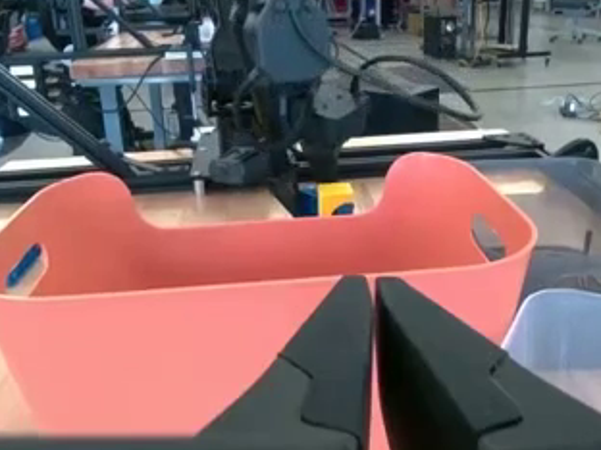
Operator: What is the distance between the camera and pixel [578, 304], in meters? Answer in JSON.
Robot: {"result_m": 0.351}
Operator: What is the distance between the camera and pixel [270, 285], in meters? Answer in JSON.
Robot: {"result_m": 0.280}
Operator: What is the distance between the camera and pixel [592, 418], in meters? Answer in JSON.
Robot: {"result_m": 0.062}
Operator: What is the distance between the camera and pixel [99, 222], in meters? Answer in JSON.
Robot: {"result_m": 0.450}
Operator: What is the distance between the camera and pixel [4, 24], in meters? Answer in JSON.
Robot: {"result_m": 1.937}
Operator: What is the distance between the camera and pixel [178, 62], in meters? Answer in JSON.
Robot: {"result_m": 1.868}
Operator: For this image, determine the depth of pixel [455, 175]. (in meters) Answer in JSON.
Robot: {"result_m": 0.390}
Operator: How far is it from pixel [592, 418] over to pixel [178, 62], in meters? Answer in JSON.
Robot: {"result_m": 1.919}
